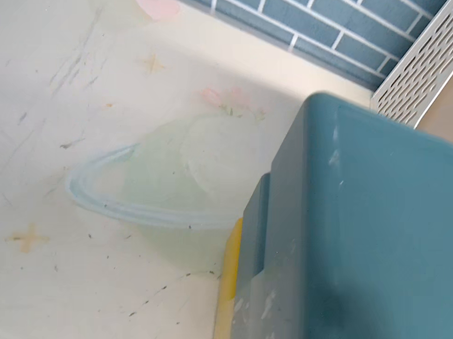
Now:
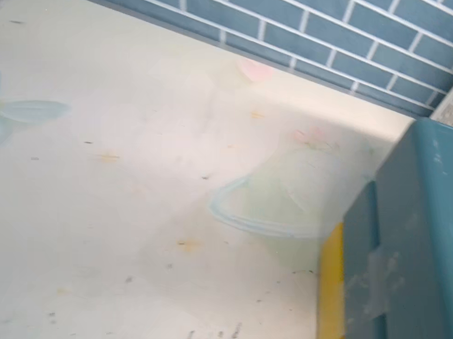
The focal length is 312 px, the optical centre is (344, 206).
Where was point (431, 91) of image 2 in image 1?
[383, 56]
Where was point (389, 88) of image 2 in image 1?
[334, 47]
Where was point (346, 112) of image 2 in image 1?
[278, 72]
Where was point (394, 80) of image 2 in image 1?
[340, 38]
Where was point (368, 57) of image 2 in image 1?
[308, 5]
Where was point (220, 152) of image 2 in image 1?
[91, 112]
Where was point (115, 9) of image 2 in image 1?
out of view
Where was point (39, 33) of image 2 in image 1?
out of view
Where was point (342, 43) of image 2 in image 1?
out of view
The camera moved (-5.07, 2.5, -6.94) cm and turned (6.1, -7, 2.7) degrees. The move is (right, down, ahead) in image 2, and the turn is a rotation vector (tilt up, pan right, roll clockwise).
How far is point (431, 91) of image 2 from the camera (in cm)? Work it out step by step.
Match in image 1: (383, 56)
Lens distortion: small, but non-square pixels can throw off triangulation
Depth ≈ 62.0 cm
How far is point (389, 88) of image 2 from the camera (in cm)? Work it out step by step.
Match in image 1: (334, 47)
Lens distortion: small, but non-square pixels can throw off triangulation
Depth ≈ 61.8 cm
